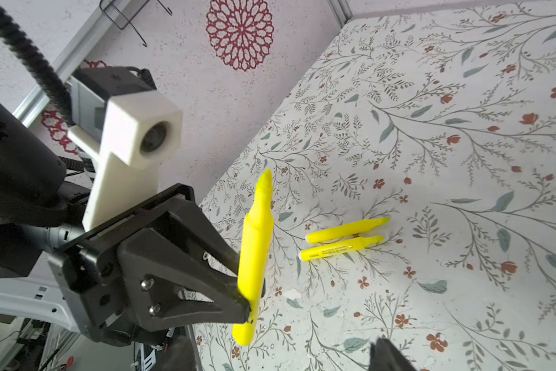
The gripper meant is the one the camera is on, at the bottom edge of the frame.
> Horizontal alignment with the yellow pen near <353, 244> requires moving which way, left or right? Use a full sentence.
In this image, the yellow pen near <353, 244> sits on the gripper's right.
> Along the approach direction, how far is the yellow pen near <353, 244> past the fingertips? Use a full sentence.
The axial distance from the jaws to the yellow pen near <353, 244> is 23.0cm.
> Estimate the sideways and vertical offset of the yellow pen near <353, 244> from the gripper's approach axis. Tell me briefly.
It's 9.1cm right and 11.5cm down.
